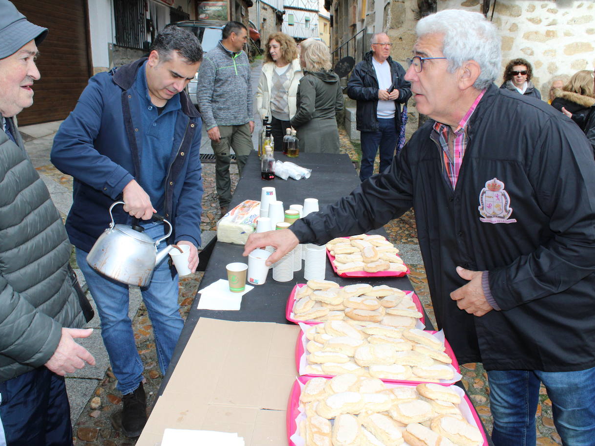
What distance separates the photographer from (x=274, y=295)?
2.03 metres

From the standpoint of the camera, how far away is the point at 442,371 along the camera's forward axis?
143 centimetres

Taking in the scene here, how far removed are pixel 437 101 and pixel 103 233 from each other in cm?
137

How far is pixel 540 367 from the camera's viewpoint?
1.67 meters

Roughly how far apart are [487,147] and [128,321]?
188 cm

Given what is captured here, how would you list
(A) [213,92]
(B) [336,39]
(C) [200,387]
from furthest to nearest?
(B) [336,39] → (A) [213,92] → (C) [200,387]

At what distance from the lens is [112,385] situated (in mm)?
2699

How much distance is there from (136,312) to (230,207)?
117 cm

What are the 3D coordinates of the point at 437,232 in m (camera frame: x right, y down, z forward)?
(0.56, 0.04, 1.84)

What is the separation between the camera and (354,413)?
1.29m

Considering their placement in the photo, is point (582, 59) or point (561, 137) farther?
point (582, 59)

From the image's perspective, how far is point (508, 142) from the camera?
1.55 meters

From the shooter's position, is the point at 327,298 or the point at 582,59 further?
the point at 582,59

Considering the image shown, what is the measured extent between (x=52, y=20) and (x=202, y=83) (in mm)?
5261

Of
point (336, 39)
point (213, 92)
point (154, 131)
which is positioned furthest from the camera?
point (336, 39)

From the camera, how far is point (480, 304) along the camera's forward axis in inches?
64.5

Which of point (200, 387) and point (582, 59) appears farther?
point (582, 59)

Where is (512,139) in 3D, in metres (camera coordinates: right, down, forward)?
(0.73, -0.28, 1.55)

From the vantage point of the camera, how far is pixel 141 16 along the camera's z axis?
42.4 ft

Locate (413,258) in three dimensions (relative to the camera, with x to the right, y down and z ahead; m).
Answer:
(1.17, 0.36, 4.63)

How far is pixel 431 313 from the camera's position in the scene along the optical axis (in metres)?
3.58

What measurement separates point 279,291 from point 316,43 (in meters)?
3.94

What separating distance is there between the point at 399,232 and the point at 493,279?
12.3 ft
